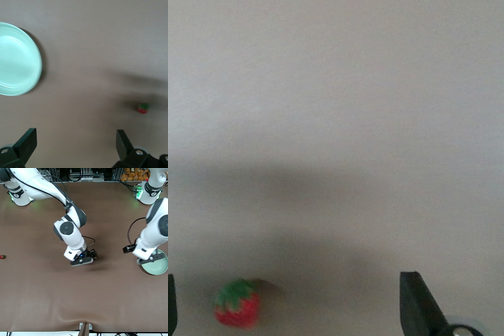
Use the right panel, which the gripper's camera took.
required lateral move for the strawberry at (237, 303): left
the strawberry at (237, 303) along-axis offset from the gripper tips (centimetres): 8.4
